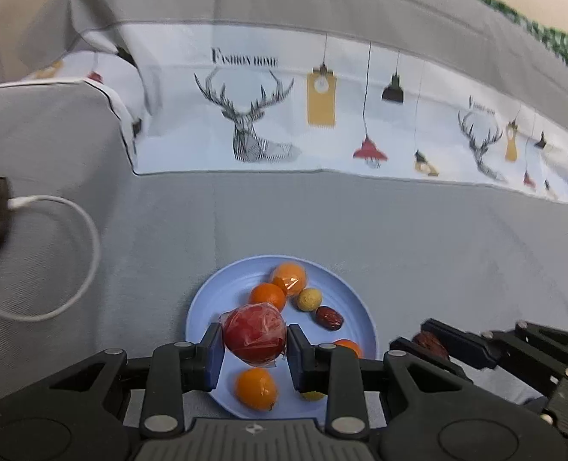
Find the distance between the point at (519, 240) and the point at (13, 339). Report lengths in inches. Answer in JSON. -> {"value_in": 31.0}
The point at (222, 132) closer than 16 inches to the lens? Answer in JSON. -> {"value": false}
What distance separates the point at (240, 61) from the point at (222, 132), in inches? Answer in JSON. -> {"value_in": 5.6}
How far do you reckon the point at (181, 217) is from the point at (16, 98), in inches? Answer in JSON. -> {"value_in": 11.4}
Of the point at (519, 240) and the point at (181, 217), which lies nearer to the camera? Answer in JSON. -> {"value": "point at (181, 217)"}
